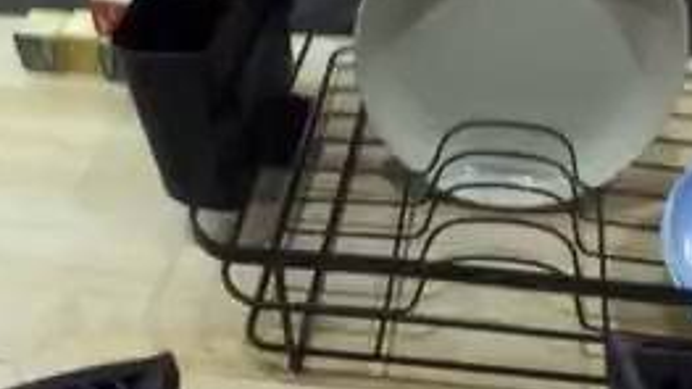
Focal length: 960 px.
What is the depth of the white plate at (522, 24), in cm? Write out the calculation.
Physical size ≈ 17.4 cm
Edges: (359, 45), (688, 45)
Size in pixels = 688 − 359 = 329 px
Distance from the camera = focal length × physical size / size in pixels = 960 × 17.4 / 329 = 50.8 cm
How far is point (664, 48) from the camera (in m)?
0.508
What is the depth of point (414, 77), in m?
0.538
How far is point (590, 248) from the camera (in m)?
0.536
